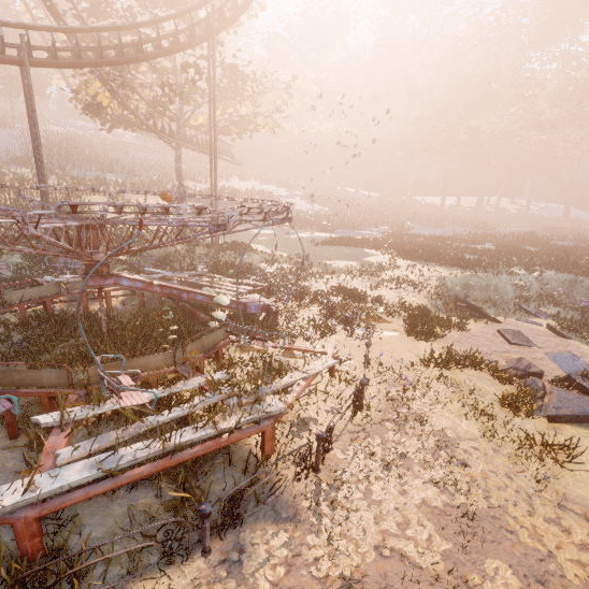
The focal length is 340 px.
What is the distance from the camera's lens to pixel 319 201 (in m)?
51.7

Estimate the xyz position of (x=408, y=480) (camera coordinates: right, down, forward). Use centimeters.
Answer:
(184, 298, 537)

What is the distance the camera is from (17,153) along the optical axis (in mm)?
38324

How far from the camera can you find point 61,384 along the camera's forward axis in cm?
628

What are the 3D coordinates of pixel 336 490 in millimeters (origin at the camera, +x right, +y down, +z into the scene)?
(656, 2983, 5143)

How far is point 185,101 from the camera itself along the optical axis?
29.3m

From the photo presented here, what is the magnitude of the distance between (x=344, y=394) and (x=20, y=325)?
9704 mm

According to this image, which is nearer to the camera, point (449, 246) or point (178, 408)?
point (178, 408)

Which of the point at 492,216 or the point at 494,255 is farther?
the point at 492,216

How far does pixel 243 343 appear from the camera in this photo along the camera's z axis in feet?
23.0

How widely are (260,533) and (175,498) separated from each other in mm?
1430

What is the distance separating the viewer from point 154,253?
20.9 metres

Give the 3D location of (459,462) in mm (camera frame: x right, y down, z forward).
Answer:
(2874, 2926, 5813)

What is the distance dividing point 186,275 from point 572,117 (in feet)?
205

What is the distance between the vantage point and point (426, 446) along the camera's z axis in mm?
6137

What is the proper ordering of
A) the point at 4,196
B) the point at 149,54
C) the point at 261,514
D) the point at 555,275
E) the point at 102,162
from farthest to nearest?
the point at 102,162, the point at 4,196, the point at 555,275, the point at 149,54, the point at 261,514

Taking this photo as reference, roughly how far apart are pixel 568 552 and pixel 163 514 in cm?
559

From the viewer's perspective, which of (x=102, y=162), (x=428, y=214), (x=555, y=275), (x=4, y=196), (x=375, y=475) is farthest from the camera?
(x=428, y=214)

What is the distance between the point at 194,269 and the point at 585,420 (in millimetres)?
14820

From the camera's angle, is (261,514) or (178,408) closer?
(261,514)

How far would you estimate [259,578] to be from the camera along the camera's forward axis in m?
3.92

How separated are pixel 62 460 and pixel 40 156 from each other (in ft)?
48.8

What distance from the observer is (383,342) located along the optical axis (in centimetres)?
1063
